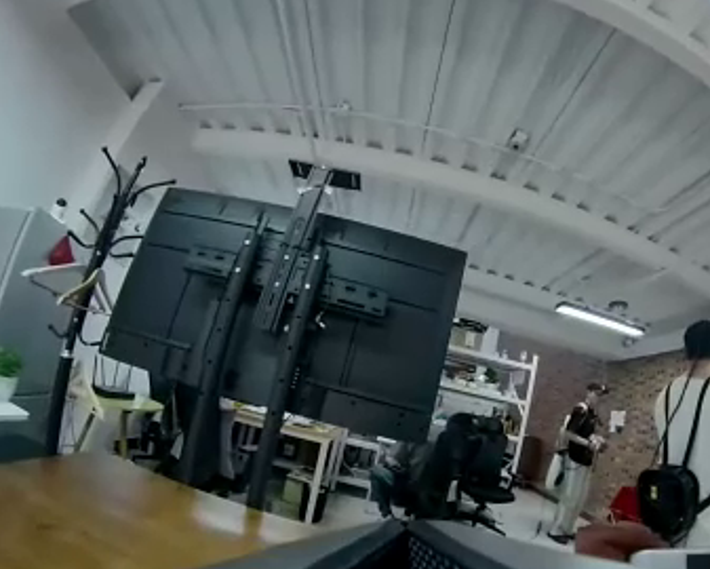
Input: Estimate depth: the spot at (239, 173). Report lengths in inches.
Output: It's roughly 123.9 inches from the lens.
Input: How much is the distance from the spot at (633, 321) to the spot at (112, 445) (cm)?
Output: Looks like 581.4 centimetres.
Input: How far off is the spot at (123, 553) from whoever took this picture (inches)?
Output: 14.1 inches.
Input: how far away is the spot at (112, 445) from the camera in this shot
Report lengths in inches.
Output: The depth is 80.4 inches.
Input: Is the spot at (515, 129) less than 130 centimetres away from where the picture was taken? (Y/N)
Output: N
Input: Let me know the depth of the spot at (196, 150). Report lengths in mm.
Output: Estimated at 2736 millimetres.
